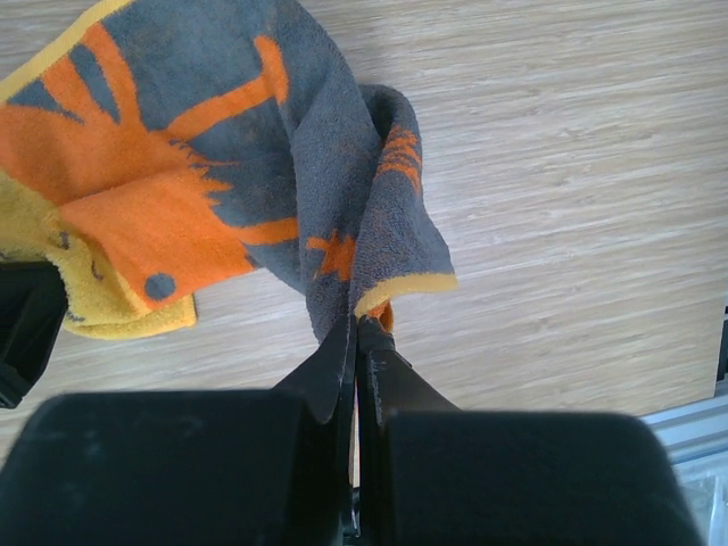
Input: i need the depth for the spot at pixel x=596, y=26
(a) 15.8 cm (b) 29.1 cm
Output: b
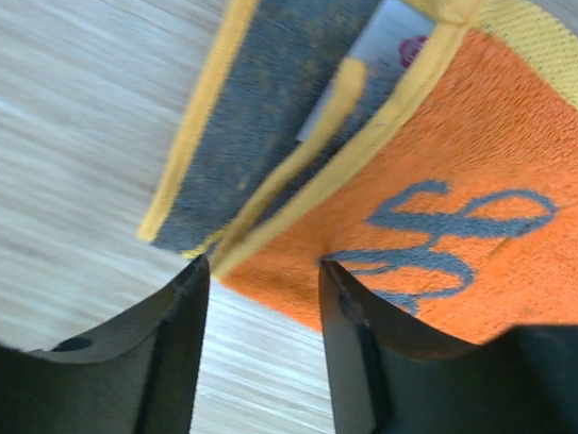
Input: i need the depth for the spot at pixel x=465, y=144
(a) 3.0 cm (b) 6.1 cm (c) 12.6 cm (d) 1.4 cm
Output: c
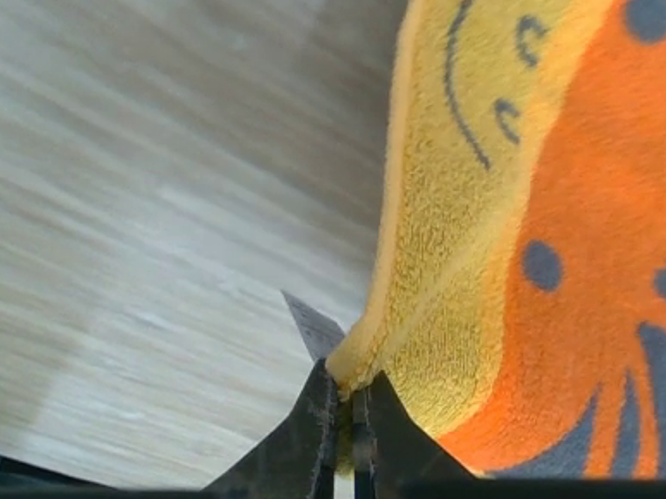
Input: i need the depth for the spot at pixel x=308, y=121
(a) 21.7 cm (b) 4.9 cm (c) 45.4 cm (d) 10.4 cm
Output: a
